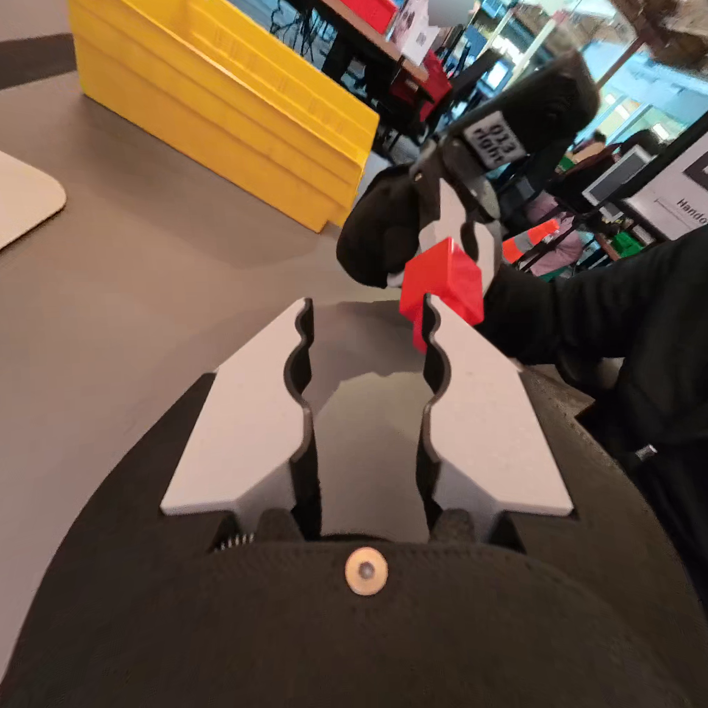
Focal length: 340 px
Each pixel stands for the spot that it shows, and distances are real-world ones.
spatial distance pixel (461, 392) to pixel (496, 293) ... 14.9 inches.
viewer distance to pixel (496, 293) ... 16.5 inches.
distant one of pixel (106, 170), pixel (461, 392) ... Pixel (106, 170).
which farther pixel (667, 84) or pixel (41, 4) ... Pixel (667, 84).
